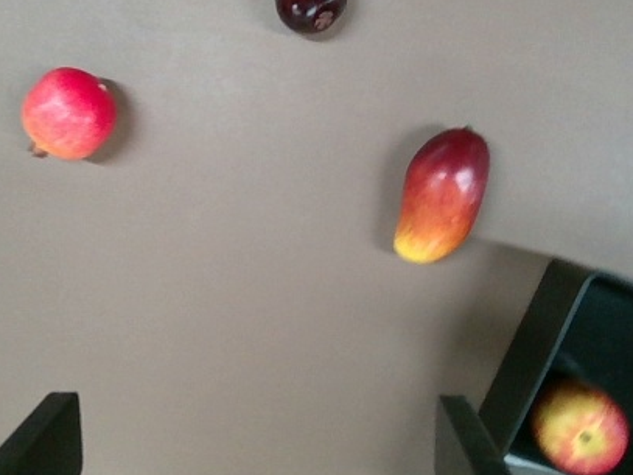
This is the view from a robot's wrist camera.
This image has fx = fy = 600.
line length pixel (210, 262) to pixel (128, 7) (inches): 9.8
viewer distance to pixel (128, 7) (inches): 21.1
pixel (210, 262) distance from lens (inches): 22.6
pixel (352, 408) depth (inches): 23.3
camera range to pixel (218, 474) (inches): 24.1
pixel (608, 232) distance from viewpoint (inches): 21.7
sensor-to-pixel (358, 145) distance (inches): 21.6
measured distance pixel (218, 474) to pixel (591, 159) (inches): 18.3
